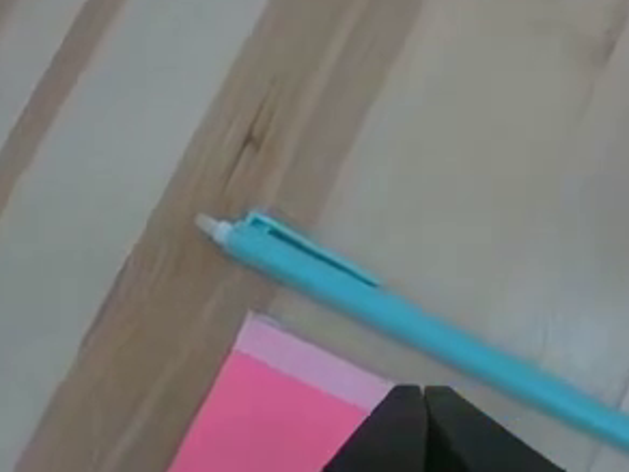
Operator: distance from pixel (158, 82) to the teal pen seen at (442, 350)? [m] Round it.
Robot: ~0.10 meters
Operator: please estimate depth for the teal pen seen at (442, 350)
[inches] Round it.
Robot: ~7 inches
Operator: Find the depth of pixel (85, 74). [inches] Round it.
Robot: ~8 inches
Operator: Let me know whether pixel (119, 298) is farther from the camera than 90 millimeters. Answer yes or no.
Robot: yes
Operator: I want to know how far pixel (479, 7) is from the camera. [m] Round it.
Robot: ~0.20 meters
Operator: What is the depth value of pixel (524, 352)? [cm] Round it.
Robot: ~18 centimeters
